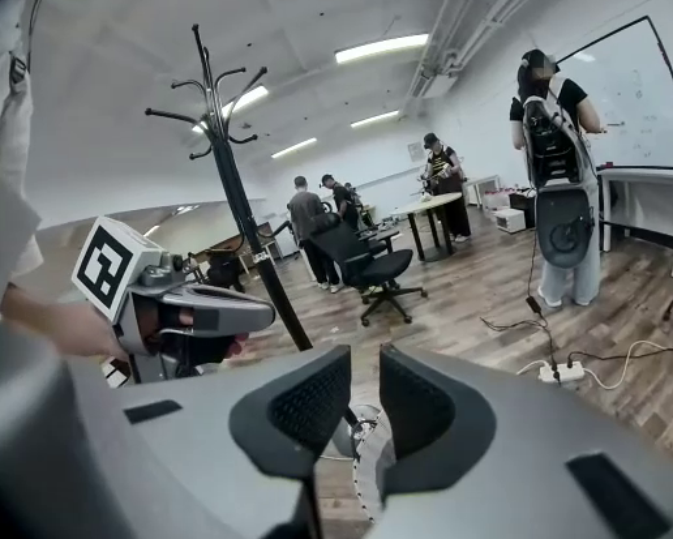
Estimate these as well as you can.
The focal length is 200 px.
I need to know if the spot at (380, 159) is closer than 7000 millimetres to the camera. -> yep
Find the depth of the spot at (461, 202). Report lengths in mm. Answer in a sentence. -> In this image, the depth of the spot at (461, 202) is roughly 2262 millimetres.
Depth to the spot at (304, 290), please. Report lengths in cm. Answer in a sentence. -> The range from the camera to the spot at (304, 290) is 316.9 centimetres.
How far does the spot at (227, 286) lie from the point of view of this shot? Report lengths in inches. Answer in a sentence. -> From where the picture was taken, the spot at (227, 286) is about 106.7 inches away.
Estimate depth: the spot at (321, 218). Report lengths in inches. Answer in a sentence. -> In camera coordinates, the spot at (321, 218) has a depth of 75.4 inches.
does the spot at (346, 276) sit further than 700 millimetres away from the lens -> yep
